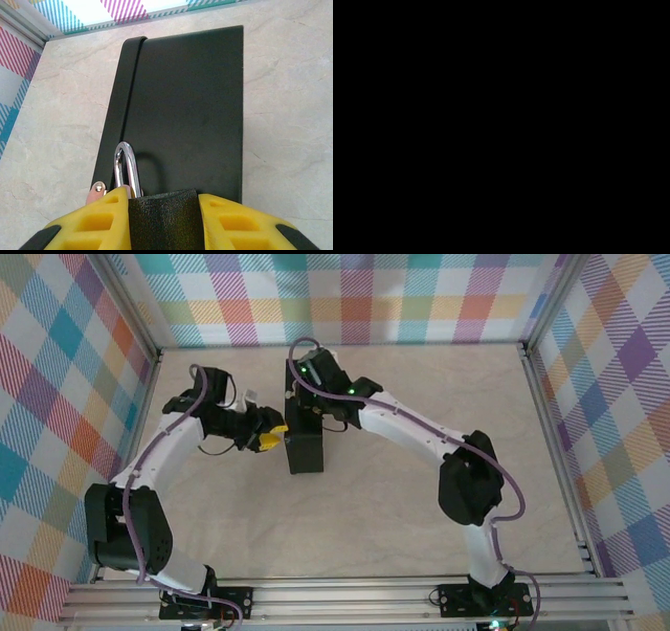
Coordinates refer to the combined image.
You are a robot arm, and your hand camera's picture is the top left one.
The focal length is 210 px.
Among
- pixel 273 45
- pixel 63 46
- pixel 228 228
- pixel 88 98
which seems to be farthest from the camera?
pixel 63 46

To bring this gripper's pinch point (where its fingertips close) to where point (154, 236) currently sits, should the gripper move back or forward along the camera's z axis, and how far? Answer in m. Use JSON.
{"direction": "back", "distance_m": 0.021}

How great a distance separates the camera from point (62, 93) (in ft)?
1.455

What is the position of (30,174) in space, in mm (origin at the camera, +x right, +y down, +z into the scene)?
(-263, 95, 399)

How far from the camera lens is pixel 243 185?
0.830 ft

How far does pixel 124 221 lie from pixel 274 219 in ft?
0.157

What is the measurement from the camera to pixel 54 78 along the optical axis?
473mm

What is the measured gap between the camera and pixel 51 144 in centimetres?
40.4

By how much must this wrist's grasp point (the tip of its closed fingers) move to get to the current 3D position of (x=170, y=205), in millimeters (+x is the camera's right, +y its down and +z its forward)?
(1, -6, -17)

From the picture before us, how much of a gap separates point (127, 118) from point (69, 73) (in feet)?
1.281

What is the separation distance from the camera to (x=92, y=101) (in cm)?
40.0

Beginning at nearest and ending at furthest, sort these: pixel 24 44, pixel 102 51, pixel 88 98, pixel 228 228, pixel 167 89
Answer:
pixel 228 228
pixel 167 89
pixel 88 98
pixel 102 51
pixel 24 44

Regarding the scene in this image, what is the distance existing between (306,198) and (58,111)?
17.54 inches

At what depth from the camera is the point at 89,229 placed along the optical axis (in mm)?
70

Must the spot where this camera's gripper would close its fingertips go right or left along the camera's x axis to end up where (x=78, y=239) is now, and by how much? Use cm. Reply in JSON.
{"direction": "left", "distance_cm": 2.6}

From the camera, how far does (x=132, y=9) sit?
424 mm

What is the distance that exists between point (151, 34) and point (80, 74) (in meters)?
0.176

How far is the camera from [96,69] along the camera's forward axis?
428mm

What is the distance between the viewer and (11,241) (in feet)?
1.187

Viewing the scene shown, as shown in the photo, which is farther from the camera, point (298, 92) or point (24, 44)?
point (24, 44)

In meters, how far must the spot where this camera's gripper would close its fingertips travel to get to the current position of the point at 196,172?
0.024

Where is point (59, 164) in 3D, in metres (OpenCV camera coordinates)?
(-0.194, 0.073, 0.378)

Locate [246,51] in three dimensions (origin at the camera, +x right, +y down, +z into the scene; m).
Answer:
(0.126, -0.113, 0.311)

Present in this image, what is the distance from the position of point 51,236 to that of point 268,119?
0.892 feet

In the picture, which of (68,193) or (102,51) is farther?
(102,51)

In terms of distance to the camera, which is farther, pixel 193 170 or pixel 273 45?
pixel 273 45

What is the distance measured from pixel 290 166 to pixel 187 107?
0.191 meters
